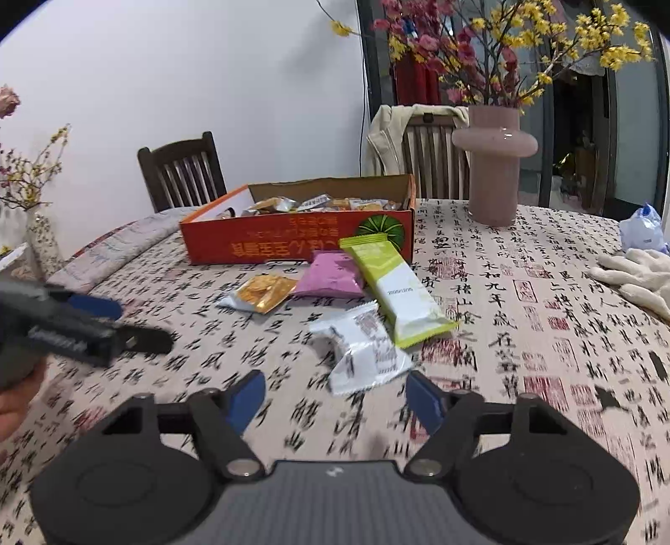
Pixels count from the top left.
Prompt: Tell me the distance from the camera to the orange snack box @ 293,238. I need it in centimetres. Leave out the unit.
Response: 36

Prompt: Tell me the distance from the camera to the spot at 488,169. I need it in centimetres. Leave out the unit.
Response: 41

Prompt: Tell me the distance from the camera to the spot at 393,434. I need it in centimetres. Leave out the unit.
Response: 18

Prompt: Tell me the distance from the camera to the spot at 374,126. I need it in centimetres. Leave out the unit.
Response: 107

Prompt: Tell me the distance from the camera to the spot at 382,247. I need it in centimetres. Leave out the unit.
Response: 31

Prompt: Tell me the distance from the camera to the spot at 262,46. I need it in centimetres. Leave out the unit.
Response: 134

